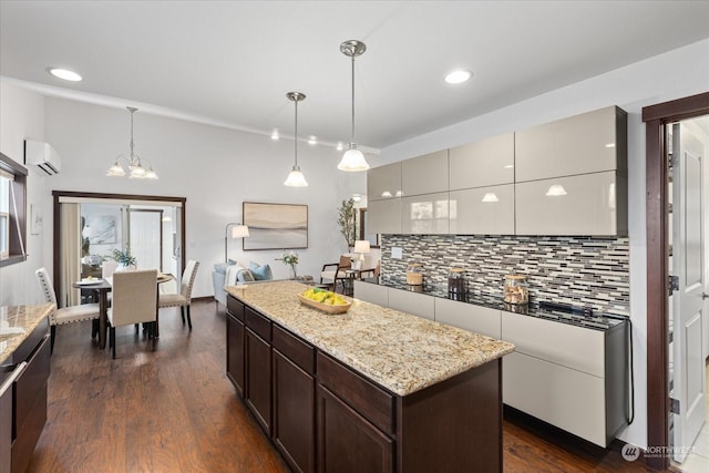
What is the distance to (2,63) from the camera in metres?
2.16

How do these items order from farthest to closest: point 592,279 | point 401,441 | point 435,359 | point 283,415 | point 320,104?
point 320,104
point 592,279
point 283,415
point 435,359
point 401,441

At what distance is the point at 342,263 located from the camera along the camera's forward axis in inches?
283

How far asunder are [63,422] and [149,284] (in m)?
1.73

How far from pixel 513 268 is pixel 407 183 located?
1322 mm

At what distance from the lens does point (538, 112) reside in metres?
2.66

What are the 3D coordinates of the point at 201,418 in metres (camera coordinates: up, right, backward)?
(-1.36, -1.15, -2.57)

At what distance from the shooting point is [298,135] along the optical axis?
12.1 feet

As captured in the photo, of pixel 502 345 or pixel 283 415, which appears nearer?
pixel 502 345

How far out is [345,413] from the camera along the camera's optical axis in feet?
4.71

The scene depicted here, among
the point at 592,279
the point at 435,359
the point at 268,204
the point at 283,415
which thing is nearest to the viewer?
the point at 435,359

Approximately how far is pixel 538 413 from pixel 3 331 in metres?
3.11

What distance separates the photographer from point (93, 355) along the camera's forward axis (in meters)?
3.86

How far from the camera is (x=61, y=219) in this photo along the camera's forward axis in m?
5.53

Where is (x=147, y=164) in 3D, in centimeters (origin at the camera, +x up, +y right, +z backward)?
(129, -372, -616)

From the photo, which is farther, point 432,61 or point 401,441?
point 432,61

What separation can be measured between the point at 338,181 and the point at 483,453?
7.50m

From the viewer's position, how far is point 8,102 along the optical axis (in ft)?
11.6

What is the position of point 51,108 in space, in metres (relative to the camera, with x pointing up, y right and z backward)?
(2.02, -4.77, -5.39)

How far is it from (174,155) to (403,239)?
4899mm

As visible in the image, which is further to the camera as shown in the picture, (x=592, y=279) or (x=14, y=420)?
(x=592, y=279)

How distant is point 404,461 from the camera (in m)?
1.20

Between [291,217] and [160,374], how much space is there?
4.84 meters
